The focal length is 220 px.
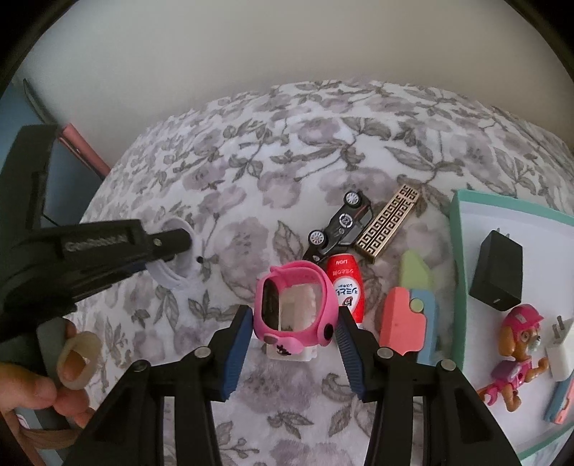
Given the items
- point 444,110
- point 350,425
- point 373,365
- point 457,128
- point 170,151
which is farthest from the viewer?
point 170,151

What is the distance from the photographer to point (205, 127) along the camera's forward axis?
381 mm

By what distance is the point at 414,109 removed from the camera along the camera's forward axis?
23.5 cm

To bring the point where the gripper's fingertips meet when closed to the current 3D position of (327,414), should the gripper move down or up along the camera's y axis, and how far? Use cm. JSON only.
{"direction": "down", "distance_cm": 8.3}

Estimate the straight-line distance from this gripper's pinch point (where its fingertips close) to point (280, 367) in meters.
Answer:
0.06

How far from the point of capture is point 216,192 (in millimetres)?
262

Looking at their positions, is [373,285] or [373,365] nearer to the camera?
[373,365]

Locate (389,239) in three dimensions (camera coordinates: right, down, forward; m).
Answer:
(0.078, -0.010, 0.164)

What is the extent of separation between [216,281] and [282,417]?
0.14 m

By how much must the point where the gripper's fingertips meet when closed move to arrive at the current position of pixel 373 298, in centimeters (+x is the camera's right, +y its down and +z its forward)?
(6.2, -0.1, 2.9)

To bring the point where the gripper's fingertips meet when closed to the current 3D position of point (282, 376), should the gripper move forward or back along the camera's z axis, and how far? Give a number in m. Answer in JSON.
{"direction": "forward", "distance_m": 0.023}

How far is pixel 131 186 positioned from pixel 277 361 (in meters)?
0.47

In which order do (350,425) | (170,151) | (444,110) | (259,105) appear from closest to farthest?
(350,425) → (444,110) → (259,105) → (170,151)

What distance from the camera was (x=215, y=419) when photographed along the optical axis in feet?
0.48

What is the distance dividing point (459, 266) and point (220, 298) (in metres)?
0.21

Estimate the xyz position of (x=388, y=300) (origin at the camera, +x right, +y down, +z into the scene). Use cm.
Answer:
(6.8, 3.4, 14.1)

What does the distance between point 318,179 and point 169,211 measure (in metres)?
0.21

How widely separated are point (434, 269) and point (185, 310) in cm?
23.5

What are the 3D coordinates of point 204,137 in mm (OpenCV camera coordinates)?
(-166, -221, 357)

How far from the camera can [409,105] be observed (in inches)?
9.54

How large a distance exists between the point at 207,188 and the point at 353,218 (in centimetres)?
20.1

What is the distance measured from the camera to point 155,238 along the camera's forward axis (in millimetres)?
123

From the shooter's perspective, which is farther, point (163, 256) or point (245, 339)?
point (163, 256)

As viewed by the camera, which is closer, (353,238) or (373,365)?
(373,365)

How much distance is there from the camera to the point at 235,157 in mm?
275

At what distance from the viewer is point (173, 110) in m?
0.54

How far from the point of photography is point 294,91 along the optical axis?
34.1 centimetres
